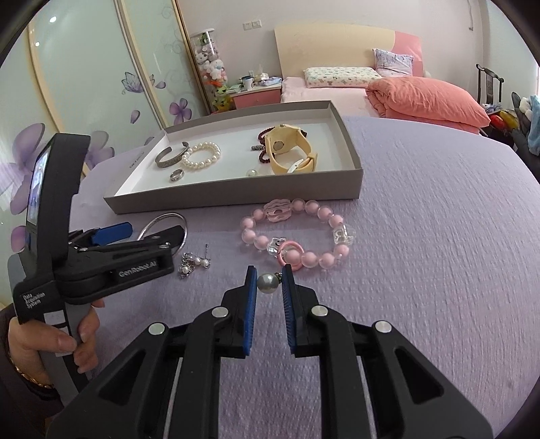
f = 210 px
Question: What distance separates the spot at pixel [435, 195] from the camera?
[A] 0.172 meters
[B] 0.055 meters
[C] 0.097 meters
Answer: [A]

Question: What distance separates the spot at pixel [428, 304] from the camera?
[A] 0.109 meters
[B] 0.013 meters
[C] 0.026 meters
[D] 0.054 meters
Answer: [A]

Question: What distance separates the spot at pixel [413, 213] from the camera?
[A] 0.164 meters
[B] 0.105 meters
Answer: [A]

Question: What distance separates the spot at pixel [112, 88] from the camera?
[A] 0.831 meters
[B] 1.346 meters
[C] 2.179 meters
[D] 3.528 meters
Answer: [A]

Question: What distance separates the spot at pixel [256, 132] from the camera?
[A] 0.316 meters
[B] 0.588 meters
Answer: [A]

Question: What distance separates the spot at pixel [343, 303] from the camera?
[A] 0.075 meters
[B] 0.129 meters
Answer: [B]

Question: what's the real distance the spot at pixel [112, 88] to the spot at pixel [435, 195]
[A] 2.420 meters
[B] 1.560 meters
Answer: [B]

